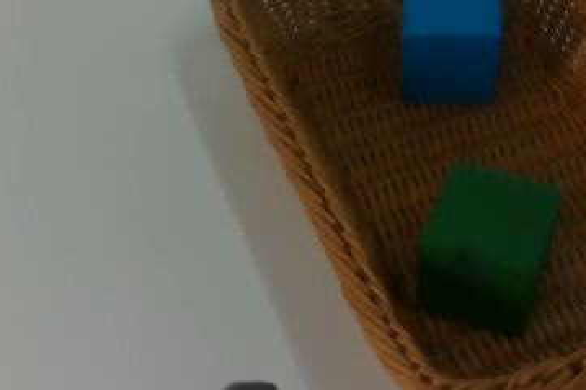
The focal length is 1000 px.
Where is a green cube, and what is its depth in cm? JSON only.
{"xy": [485, 237], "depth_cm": 40.8}
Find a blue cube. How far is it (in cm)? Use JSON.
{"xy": [452, 5], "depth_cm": 50.3}
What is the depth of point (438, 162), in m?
0.505
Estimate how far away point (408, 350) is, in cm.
37.5
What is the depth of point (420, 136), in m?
0.518
